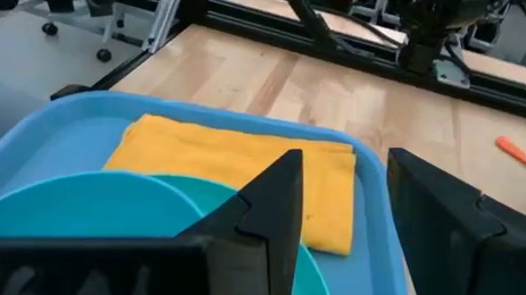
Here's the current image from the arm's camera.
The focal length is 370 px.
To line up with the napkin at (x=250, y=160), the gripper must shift left.
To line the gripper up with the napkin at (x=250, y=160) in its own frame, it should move 7.0 cm to the left and 13.1 cm down.
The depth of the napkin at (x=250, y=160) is 36.7 cm.
